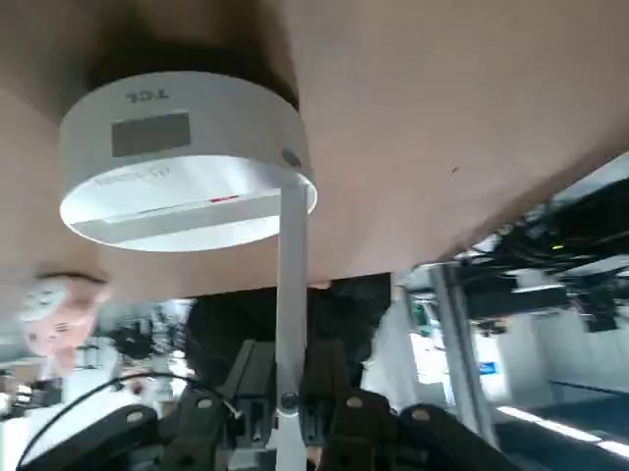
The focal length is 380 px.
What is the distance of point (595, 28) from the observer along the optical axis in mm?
171

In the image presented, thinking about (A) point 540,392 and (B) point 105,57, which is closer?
(B) point 105,57

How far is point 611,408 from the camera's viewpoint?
14.550 feet

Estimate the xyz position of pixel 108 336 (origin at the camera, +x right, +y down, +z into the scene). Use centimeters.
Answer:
(-294.7, 136.5, 532.3)

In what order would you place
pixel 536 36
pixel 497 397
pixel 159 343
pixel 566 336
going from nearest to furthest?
pixel 536 36
pixel 159 343
pixel 566 336
pixel 497 397

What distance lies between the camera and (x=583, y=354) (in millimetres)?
4732

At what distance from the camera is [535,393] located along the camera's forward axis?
16.652 ft

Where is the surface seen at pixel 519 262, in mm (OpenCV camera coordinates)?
(305, 35, 571)

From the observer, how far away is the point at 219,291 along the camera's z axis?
0.684 metres

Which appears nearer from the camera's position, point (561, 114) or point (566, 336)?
point (561, 114)

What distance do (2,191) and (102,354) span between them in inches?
235.26

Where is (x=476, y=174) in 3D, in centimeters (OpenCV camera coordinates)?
(13.3, -5.5, 31.7)

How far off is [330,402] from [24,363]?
2.632m

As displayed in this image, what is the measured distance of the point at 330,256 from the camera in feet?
1.748

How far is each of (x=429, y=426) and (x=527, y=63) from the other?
0.180 m

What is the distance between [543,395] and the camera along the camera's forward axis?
197.18 inches

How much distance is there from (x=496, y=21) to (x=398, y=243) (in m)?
0.372

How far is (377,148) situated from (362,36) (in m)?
0.101

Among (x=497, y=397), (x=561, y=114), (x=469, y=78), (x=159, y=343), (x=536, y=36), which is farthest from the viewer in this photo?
(x=497, y=397)

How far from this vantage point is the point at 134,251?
391 mm

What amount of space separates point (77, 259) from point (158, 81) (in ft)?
1.068

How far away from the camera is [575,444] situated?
4257 mm

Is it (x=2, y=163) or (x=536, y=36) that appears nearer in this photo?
(x=536, y=36)
